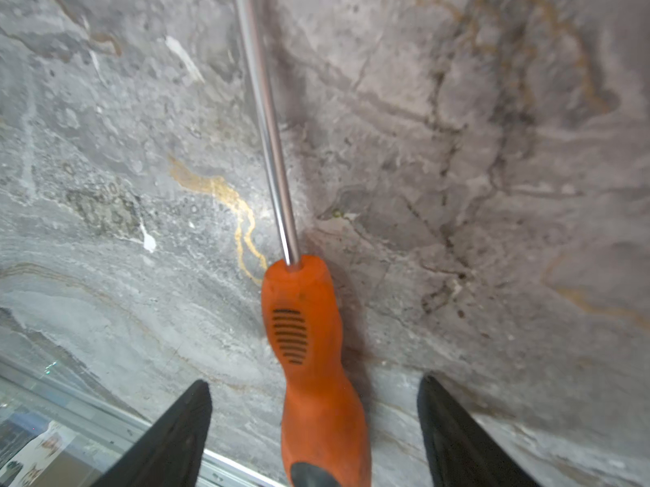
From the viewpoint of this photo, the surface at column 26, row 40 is 8.1cm away.
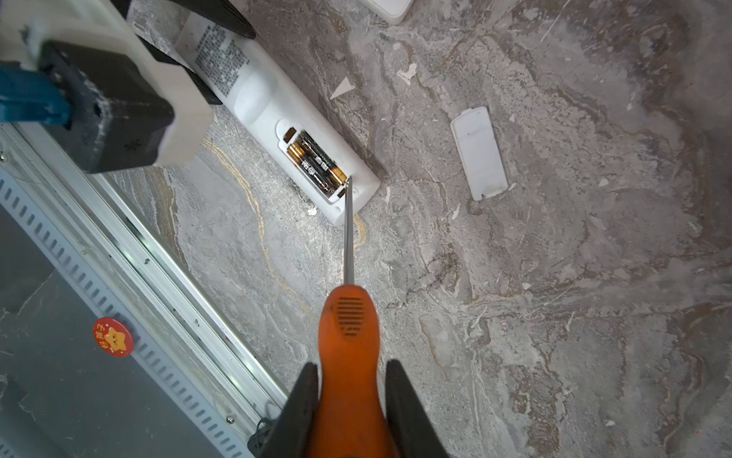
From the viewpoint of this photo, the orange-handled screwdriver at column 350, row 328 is 8.4cm away.
